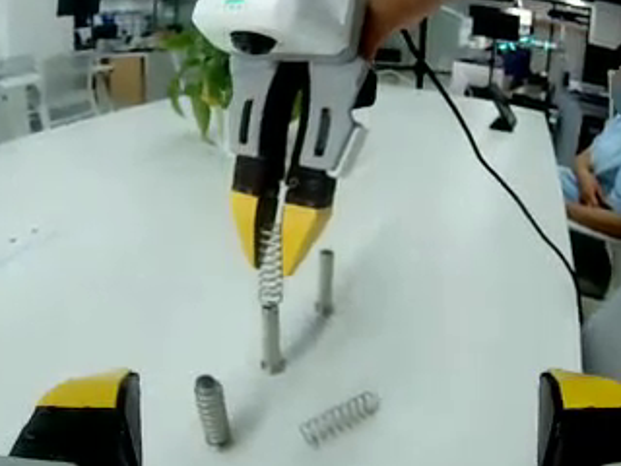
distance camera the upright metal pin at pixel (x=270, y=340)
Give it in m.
0.276
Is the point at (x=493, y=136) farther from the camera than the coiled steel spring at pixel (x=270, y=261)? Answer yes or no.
Yes.
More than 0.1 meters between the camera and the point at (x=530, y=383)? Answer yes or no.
Yes.
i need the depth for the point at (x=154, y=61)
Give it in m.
4.076
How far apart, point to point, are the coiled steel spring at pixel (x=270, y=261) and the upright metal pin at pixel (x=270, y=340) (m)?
0.063
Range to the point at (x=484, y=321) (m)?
0.343
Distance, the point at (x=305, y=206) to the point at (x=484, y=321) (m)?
0.219
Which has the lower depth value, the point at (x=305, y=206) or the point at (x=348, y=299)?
point at (x=305, y=206)
